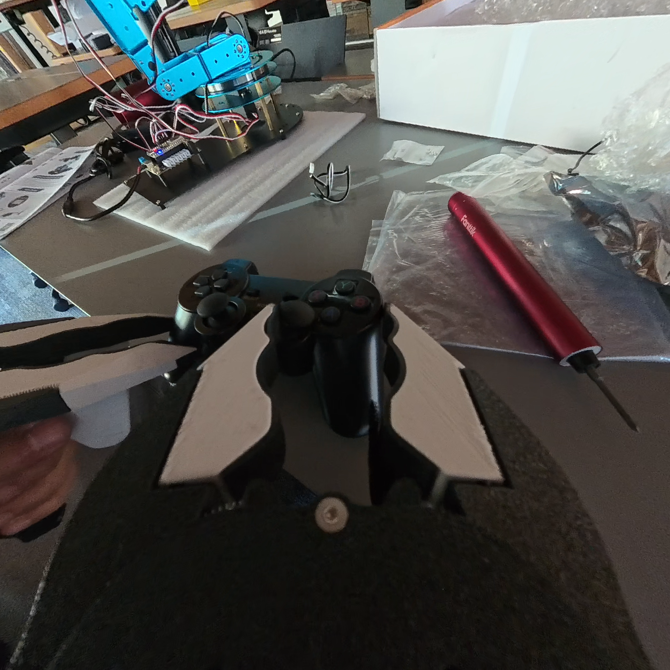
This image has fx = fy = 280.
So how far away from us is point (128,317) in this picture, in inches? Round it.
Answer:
The depth is 7 in.
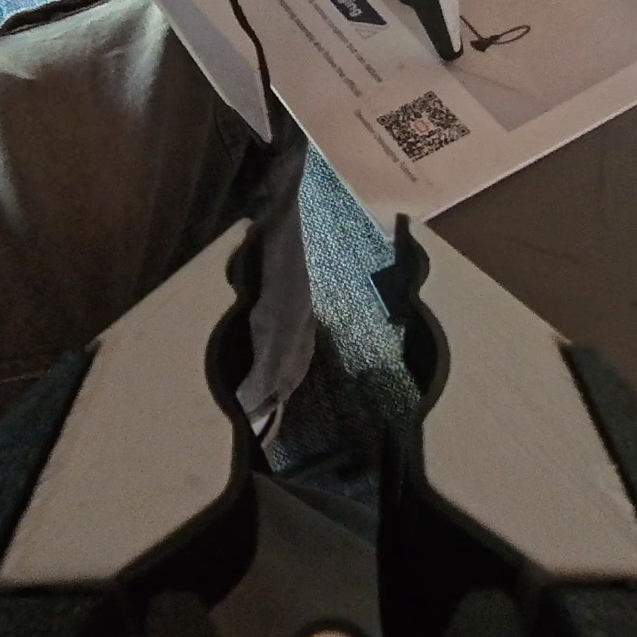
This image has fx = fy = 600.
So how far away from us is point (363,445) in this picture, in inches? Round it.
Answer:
The depth is 33 in.
